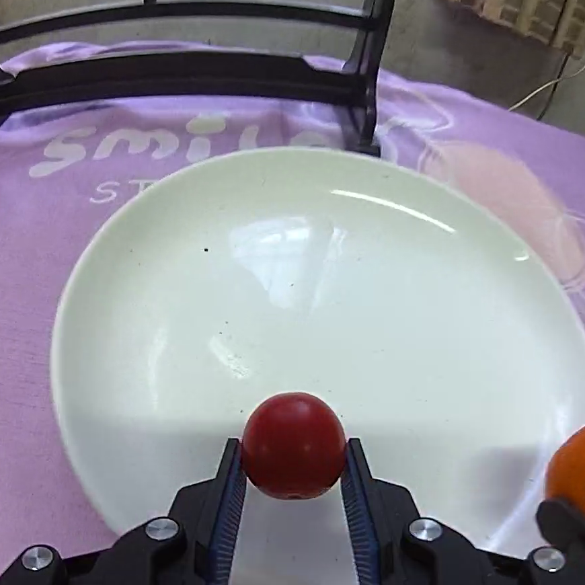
(1) Tell me the width of the red tomato at pixel x=292, y=437 in the real world. I need it in centimeters.
Solution: 2.9
